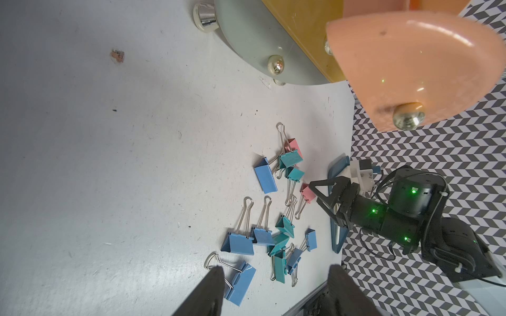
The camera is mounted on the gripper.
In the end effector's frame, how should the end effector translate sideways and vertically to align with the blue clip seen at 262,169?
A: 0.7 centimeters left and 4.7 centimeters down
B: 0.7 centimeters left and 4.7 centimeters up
A
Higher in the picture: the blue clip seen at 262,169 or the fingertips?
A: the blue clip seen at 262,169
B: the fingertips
A
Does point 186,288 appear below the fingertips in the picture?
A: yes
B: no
A
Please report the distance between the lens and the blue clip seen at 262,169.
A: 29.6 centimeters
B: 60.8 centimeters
A
